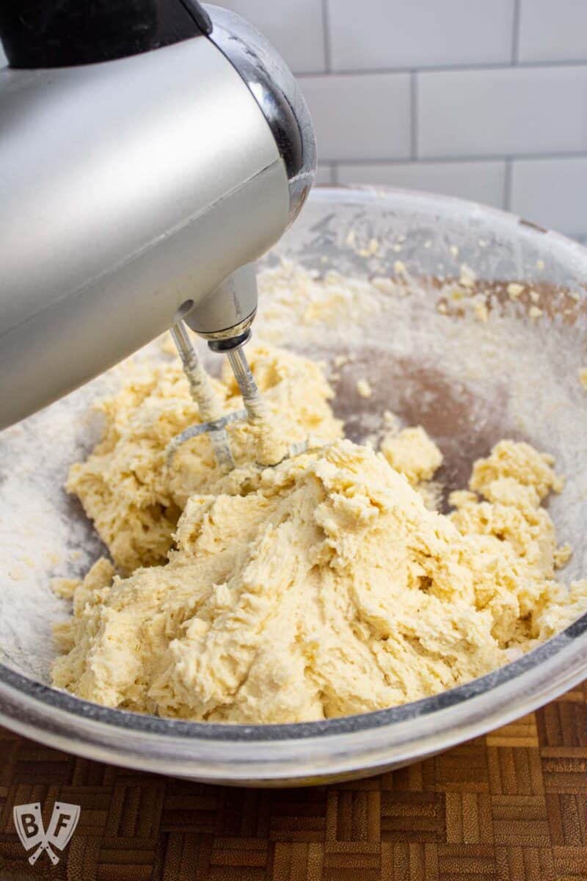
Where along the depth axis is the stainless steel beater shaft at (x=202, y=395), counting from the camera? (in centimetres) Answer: approximately 61.2 centimeters
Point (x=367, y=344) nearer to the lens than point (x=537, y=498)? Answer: no
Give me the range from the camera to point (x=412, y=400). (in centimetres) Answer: approximately 71.9 centimeters
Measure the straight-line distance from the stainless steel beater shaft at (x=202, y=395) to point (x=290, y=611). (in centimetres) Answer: approximately 13.1 centimeters
